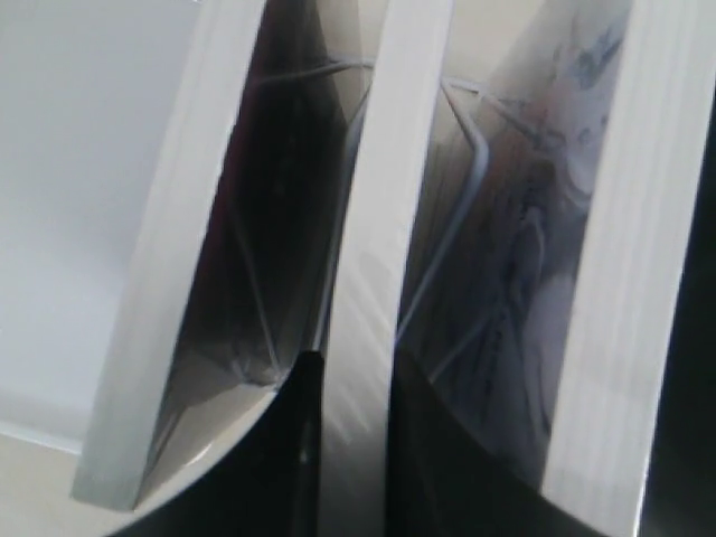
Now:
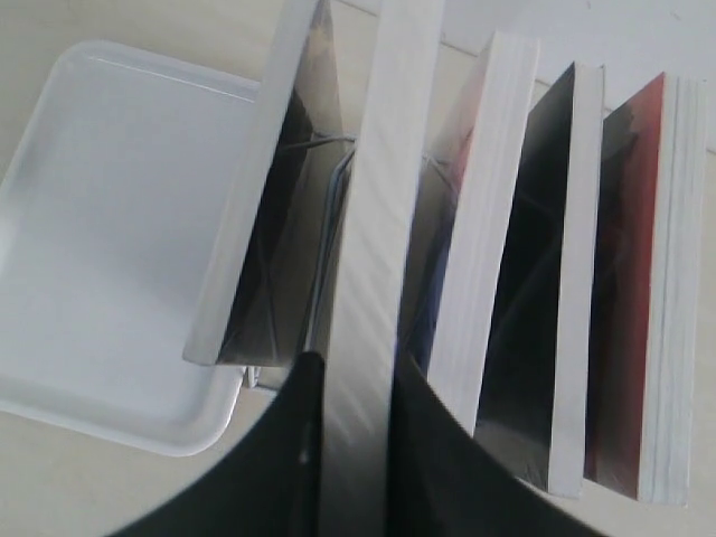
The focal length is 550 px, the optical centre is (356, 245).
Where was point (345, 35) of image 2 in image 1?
out of view
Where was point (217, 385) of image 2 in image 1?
hidden
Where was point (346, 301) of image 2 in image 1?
moved
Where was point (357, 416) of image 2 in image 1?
moved
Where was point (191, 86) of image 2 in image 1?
out of view
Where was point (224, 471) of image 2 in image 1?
on the gripper
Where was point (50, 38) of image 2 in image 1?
out of view
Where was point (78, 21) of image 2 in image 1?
out of view
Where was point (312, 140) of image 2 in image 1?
[319, 68]
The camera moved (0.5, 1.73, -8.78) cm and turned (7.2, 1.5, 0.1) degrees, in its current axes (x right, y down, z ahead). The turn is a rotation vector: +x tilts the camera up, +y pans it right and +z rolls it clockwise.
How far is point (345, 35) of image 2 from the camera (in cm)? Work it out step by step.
In image 1: out of view, so can't triangulate
Depth ≈ 42.8 cm
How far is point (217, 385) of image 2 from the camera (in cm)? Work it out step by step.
In image 1: hidden, so can't triangulate
Depth ≈ 36.3 cm
